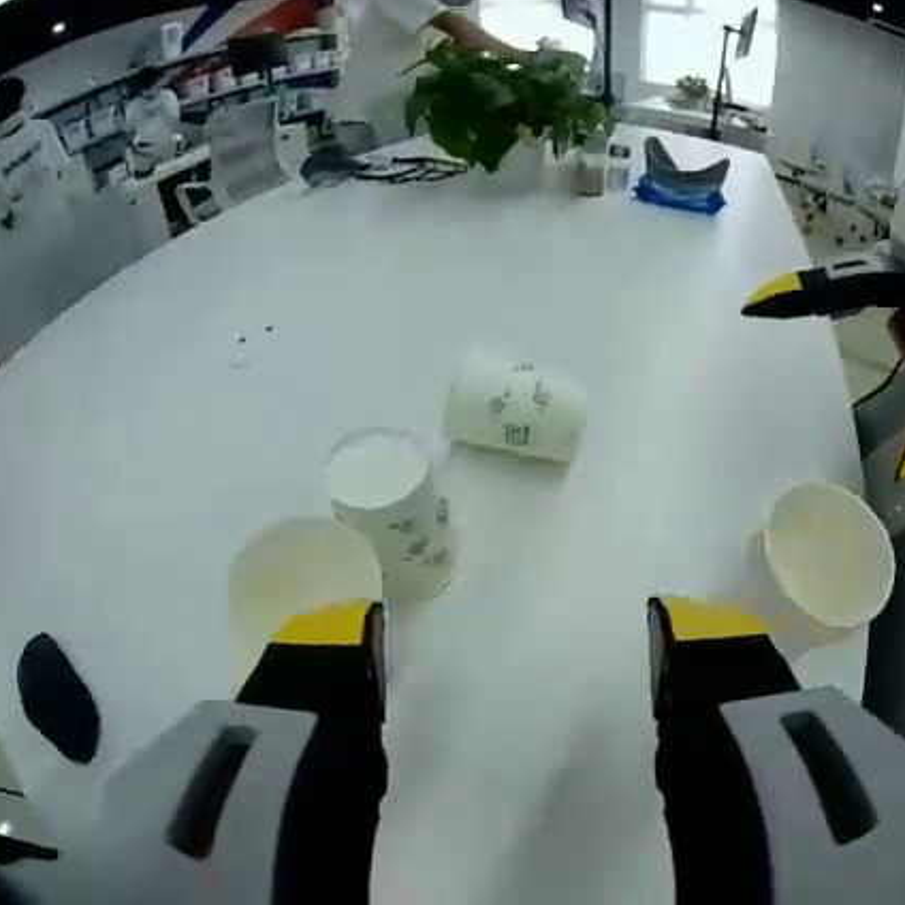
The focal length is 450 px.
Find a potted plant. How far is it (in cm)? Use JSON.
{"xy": [481, 103], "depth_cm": 63.6}
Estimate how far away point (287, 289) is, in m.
0.523
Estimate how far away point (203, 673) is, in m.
0.182
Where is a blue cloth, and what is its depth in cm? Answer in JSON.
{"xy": [652, 191], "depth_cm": 76.5}
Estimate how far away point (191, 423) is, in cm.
33.8
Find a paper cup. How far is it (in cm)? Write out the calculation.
Location: (509, 404)
Edge pixels: (450, 394), (584, 421)
Apparent size = √((584 − 450)² + (421 − 394)²) = 137 px
Physical size ≈ 8.7 cm
Distance from the camera = focal length × physical size / apparent size = 450 × 8.7 / 137 = 28.6 cm
